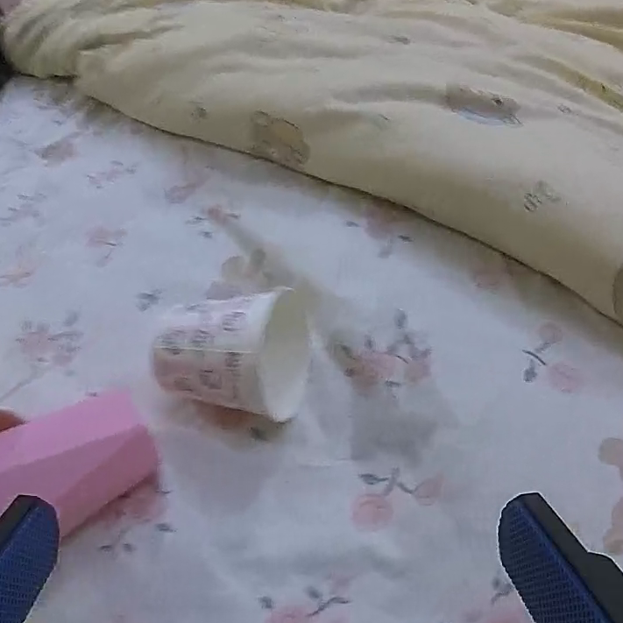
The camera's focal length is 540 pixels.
Q1. Which horizontal direction in the image must a gripper holding the pink cup at (78, 457) go to deliver it to the white patterned cup at (238, 350), left or right?
A1. right

Q2. If the white patterned cup at (238, 350) is dragged toward the pink cup at (78, 457), which side of the white patterned cup at (238, 350) trails, left or right?
A2. right

